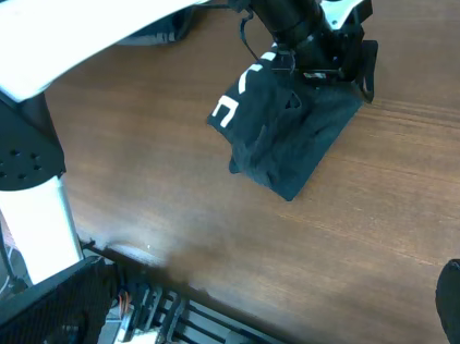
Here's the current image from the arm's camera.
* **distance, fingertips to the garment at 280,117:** 427 mm
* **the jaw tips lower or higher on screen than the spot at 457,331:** higher
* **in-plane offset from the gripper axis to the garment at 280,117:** right: 7 mm and down: 103 mm
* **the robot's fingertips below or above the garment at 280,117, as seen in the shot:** below
